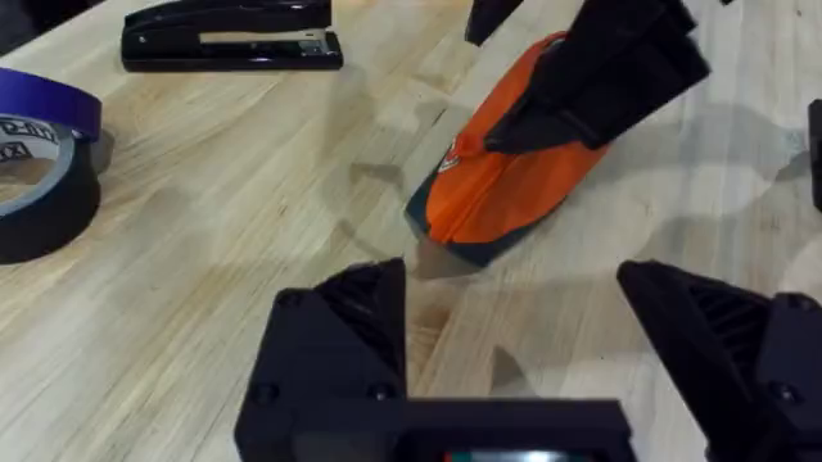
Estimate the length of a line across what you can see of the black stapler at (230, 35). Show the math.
Actual size ≈ 17.8 cm
Opposite edges: (122, 35), (335, 35)
Size in the image = 335 − 122 = 213 px
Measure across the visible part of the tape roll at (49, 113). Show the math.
Actual size ≈ 10.4 cm
Opposite edges: (50, 81), (50, 252)
Size in the image = 252 − 81 = 171 px
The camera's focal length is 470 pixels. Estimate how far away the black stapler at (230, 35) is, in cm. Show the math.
Depth = focal length × actual size / size in the image = 470 × 17.8 / 213 = 39.3 cm
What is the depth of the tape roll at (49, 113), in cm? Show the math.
Depth = focal length × actual size / size in the image = 470 × 10.4 / 171 = 28.6 cm
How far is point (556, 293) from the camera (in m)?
0.364
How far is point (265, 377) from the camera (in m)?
0.110
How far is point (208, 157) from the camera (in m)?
0.362
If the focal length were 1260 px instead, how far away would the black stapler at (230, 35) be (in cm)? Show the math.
Depth = focal length × actual size / size in the image = 1260 × 17.8 / 213 = 105.3 cm
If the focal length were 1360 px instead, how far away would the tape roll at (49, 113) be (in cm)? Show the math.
Depth = focal length × actual size / size in the image = 1360 × 10.4 / 171 = 82.7 cm
